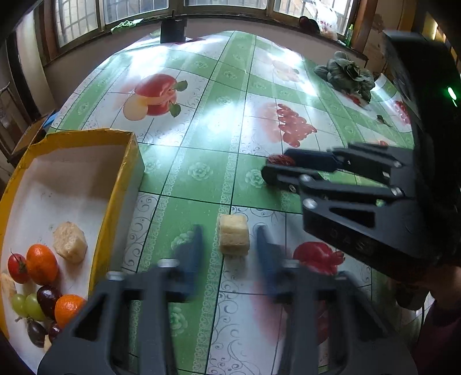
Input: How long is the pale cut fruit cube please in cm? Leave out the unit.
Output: 2.7
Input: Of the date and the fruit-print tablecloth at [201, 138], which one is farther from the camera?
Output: fruit-print tablecloth
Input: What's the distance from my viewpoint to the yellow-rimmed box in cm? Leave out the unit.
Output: 10.8
